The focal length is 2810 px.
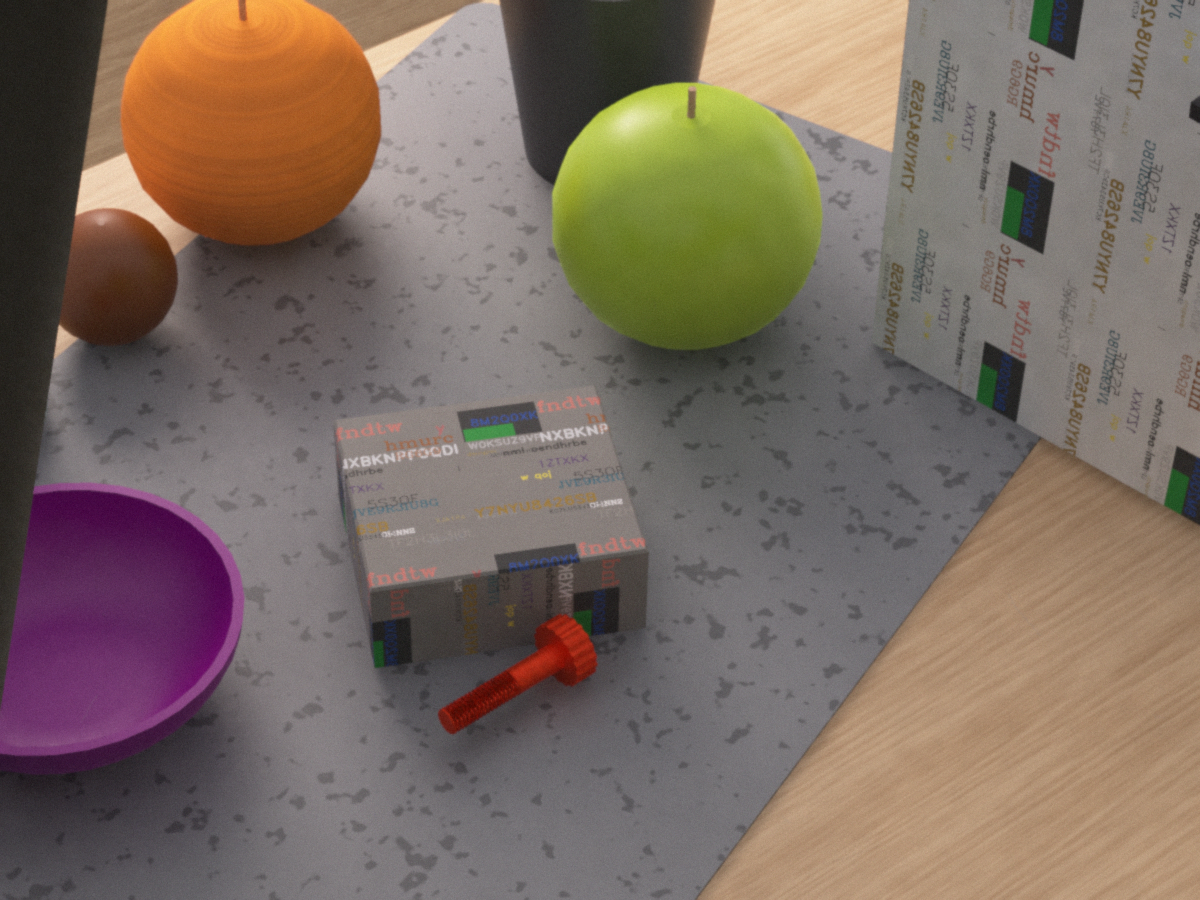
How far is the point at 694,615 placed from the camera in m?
0.802

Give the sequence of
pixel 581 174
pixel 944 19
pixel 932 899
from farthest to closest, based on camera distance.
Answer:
pixel 581 174, pixel 944 19, pixel 932 899

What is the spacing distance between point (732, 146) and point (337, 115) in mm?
128

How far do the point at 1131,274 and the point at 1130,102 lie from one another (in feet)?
0.184

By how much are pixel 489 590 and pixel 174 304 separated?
0.184 m

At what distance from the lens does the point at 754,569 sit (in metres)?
0.816

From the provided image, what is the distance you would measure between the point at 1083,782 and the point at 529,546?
0.538 feet

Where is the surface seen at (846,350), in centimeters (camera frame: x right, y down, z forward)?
(7.8, -3.1, 88.6)

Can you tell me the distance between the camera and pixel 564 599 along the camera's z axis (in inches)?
30.79

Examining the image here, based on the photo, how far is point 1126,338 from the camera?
0.811 m

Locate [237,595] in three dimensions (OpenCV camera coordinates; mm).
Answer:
(-99, 40, 765)

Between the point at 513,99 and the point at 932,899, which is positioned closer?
the point at 932,899

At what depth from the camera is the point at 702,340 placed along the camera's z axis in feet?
2.813

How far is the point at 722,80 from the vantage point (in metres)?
0.992

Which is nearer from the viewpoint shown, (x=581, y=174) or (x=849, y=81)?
(x=581, y=174)

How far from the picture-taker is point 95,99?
234.6 cm

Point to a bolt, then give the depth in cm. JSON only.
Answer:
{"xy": [552, 658], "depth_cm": 77.2}

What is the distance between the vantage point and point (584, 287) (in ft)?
2.810

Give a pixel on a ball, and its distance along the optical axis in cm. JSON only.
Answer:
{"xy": [117, 278], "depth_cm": 85.3}
